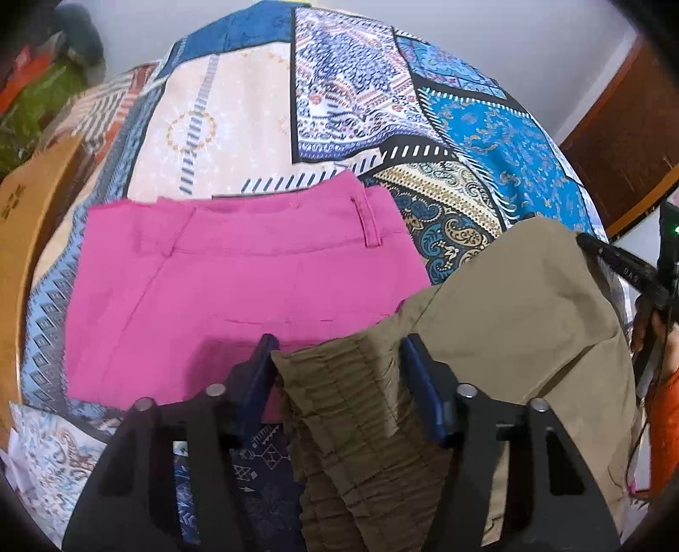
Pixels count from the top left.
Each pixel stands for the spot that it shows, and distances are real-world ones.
range point (564,266) to point (313,229):
176 mm.
point (313,229) depth (from camera):
181 mm.
farther from lens, point (413,307) or point (396,245):
Point (396,245).
larger camera distance point (564,266) or point (500,130):
Point (500,130).
